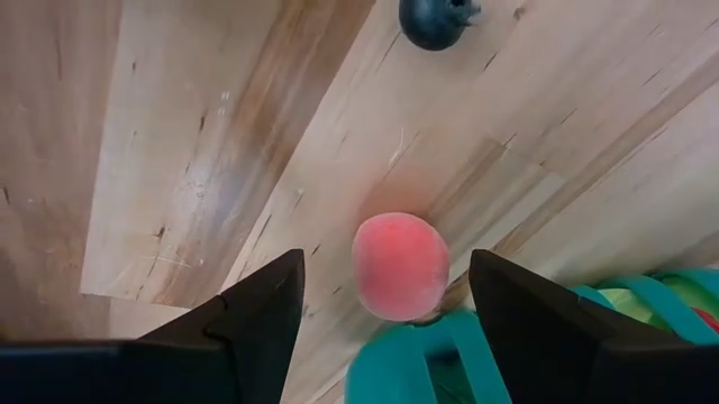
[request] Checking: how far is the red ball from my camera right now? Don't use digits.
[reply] ten centimetres
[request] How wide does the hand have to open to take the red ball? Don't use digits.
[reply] three centimetres
